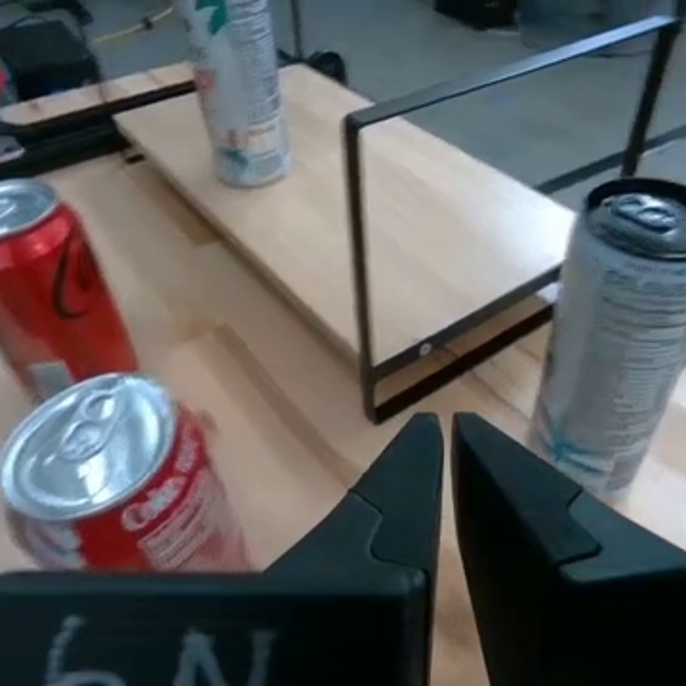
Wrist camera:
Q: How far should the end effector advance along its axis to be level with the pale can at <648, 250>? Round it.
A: 11 centimetres
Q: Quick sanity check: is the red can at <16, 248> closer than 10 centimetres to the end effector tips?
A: no
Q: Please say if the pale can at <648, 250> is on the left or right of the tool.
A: right
